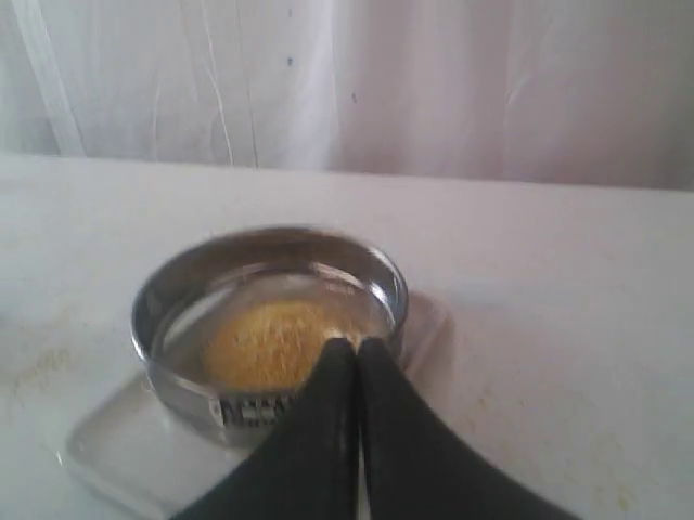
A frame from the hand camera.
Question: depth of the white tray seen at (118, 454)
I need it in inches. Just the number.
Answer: 13.9

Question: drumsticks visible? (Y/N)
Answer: N

